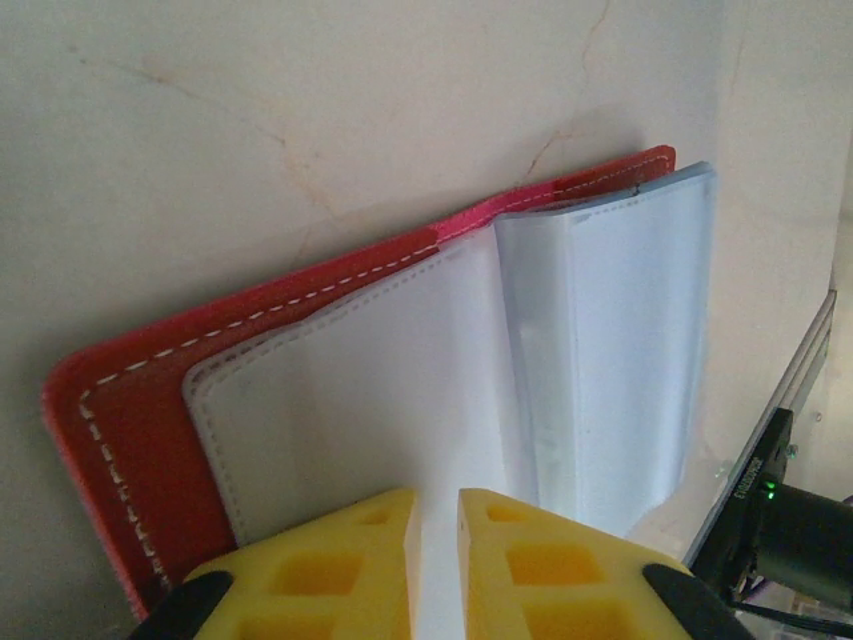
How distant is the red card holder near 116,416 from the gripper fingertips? ~5.5 cm
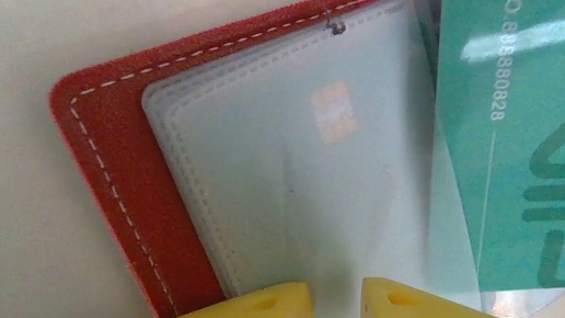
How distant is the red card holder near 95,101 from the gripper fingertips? ~6.1 cm
